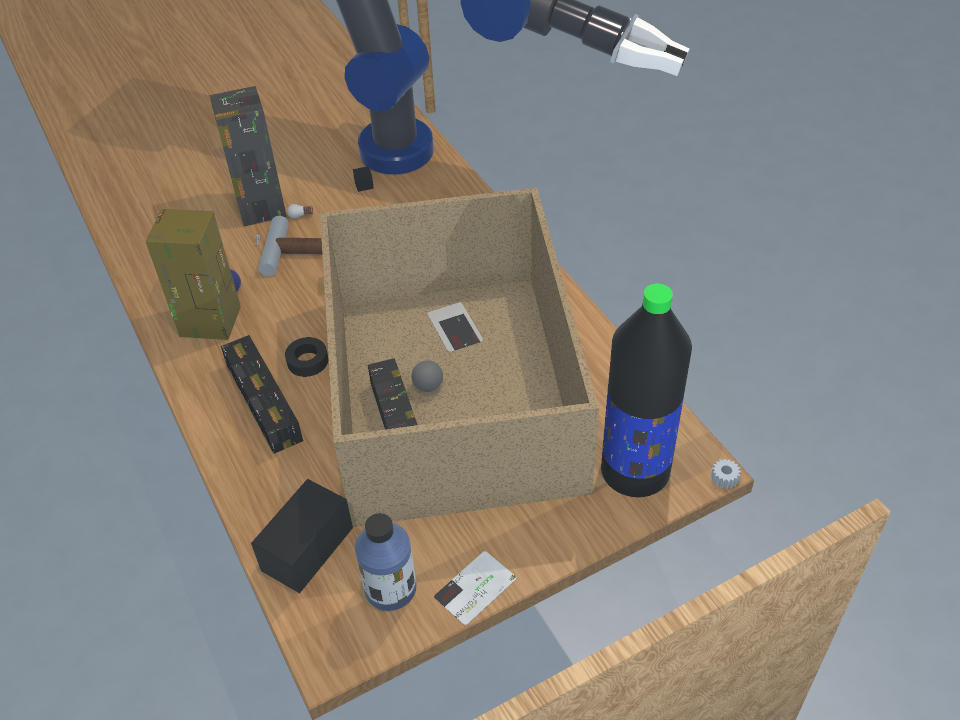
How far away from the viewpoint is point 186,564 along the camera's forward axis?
2035mm

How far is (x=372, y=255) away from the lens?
148.9 centimetres

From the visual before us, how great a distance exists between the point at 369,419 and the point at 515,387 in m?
0.202

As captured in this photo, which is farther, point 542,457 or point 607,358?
point 607,358

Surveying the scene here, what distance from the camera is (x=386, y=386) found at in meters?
1.381

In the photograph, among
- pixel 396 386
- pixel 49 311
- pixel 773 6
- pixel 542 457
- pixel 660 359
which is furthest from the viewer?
pixel 773 6

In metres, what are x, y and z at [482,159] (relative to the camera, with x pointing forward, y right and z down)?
(2.862, 0.007, -0.547)

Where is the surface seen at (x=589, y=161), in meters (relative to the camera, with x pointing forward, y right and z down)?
(2.841, 0.296, -0.537)

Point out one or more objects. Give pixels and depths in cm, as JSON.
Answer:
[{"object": "block", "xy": [363, 178], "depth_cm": 171.2}, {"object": "gear", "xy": [725, 473], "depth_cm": 132.5}]

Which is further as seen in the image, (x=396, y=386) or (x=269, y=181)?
(x=269, y=181)

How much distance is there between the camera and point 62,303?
2537 millimetres

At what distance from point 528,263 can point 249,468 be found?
501mm

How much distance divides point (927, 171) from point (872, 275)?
0.458 m

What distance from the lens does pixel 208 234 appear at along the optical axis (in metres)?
1.406

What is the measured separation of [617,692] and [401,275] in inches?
27.64

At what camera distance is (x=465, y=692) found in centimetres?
184.2

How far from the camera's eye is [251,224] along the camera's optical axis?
5.509 feet

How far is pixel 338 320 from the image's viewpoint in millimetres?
1387
